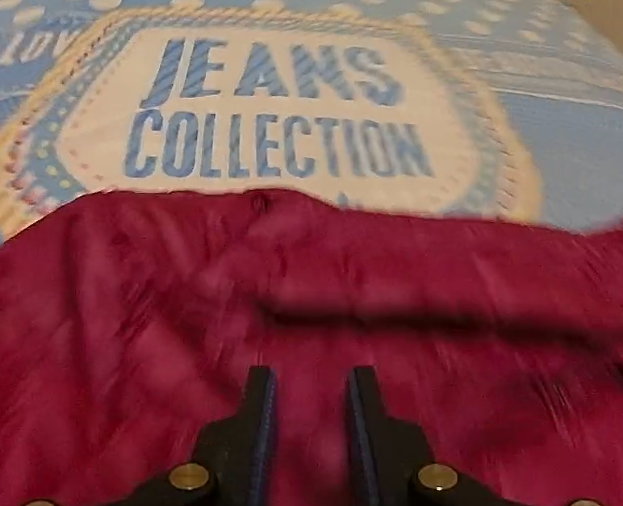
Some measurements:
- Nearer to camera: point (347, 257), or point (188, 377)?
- point (188, 377)
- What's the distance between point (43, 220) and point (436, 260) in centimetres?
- 14.7 centimetres
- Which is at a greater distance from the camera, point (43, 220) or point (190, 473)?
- point (43, 220)
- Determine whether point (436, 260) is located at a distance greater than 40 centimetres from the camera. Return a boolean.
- false
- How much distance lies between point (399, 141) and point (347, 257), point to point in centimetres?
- 12.9 centimetres
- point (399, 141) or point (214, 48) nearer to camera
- point (399, 141)
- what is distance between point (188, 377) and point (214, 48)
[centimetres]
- 26.0 centimetres
